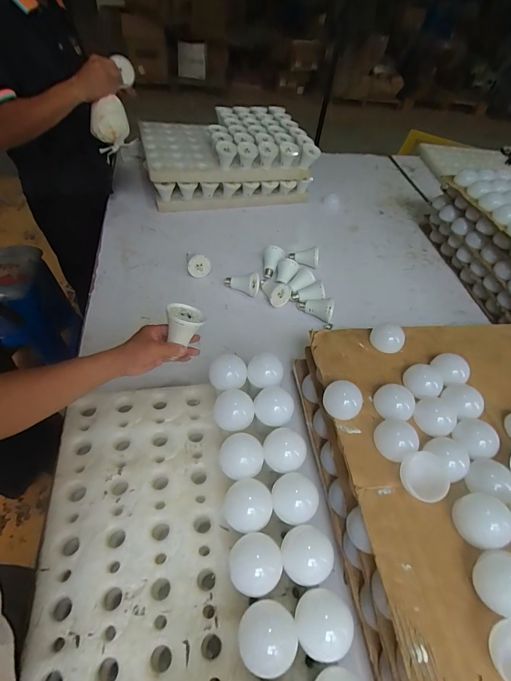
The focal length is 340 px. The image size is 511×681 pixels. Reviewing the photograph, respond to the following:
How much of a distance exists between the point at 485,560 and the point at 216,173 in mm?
1171

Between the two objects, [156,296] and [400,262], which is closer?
[156,296]

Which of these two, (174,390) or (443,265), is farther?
(443,265)

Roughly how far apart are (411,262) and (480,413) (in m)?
0.700

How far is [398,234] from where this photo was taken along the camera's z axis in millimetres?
1236

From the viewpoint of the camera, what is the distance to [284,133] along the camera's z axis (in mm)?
1220

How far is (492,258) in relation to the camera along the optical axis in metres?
0.997

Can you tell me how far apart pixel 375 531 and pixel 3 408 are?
0.524m

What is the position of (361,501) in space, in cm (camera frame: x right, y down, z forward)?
(15.3, 23.2, 49.1)

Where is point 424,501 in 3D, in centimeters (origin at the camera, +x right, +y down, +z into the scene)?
(23.6, 22.5, 47.9)

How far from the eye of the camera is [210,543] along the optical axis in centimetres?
50.0

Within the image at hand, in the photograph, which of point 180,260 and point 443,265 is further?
point 443,265

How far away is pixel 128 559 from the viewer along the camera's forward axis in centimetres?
47.4

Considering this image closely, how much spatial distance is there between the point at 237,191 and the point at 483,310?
86.9 centimetres

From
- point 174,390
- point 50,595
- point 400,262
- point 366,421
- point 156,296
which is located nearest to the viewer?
point 50,595

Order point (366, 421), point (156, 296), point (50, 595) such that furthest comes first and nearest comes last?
point (156, 296), point (366, 421), point (50, 595)

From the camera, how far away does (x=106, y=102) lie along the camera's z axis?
823mm

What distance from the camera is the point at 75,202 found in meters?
1.002

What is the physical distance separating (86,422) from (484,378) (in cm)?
73.3

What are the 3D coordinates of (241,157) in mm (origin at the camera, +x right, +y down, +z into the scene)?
(-47, -603, 1127)

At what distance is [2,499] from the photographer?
1213mm

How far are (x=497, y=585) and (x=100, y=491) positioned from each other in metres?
0.544

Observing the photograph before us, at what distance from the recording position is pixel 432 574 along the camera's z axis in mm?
436
